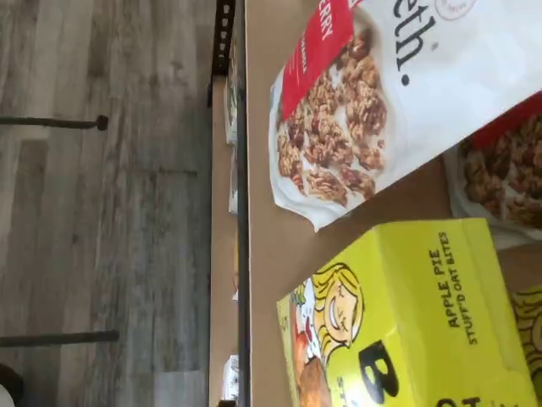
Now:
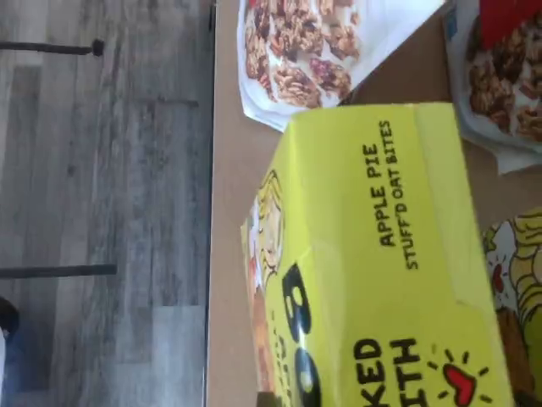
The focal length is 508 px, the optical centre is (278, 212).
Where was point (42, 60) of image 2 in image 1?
[49, 134]
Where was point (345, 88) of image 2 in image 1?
[370, 190]
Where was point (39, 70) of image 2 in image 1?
[45, 144]
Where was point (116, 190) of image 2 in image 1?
[119, 257]
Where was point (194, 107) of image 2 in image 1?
[193, 176]
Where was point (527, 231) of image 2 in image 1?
[524, 307]
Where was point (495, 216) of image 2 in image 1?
hidden
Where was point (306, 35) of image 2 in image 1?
[338, 150]
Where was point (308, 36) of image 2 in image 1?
[340, 152]
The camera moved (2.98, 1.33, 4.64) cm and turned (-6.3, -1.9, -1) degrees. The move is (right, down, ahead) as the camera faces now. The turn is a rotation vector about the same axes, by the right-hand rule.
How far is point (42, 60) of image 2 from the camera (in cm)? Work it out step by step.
Same point in image 1: (49, 134)
Lens distortion: small
Without the rotation = (49, 134) rotated by (6.3, 1.9, 1) degrees = (66, 73)
Parallax in x = 66 - 42 = 24 px
Pixels from centre = 66 - 278 = -212 px
Depth = (focal length · move right - pixels from centre · move ahead) / parallax = (508 · 2.98 - (-212) · 4.64) / 24 = (1513.84 - (-983.68)) / 24 = 2497.52 / 24 = 104.1 cm
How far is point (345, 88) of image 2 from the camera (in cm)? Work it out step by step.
Same point in image 1: (370, 190)
Lens distortion: small
Without the rotation = (370, 190) rotated by (6.3, 1.9, 1) degrees = (389, 135)
Parallax in y = 135 - 88 = 47 px
Pixels from centre = 135 - 212 = -77 px
Depth = (focal length · move down - pixels from centre · move ahead) / parallax = (508 · 1.33 - (-77) · 4.64) / 47 = (675.64 - (-357.28)) / 47 = 1032.92 / 47 = 22.0 cm
